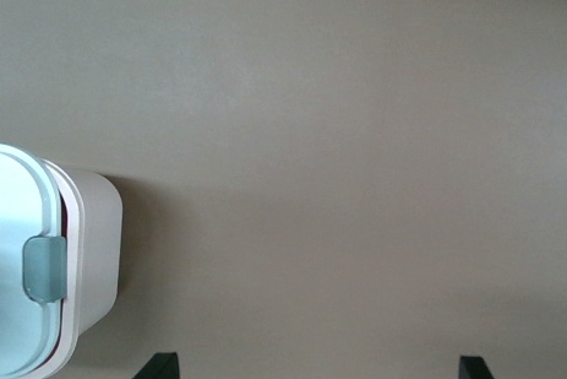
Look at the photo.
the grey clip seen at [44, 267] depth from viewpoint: 46cm
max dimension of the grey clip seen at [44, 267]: 7cm
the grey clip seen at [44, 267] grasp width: 4cm
